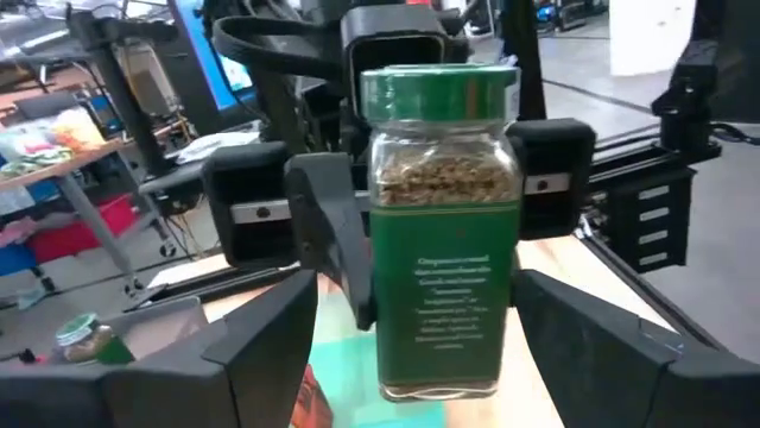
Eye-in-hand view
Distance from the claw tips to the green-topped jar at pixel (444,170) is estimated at 3.3 cm.
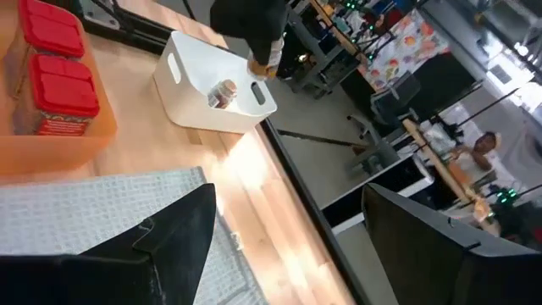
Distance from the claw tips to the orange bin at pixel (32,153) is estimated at 24.5 cm.
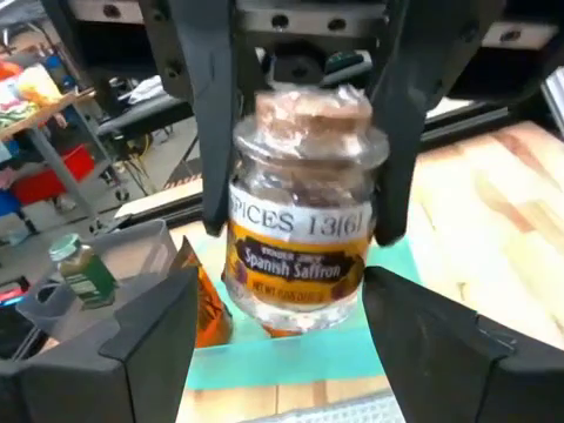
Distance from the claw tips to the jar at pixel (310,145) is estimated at 4.4 cm.
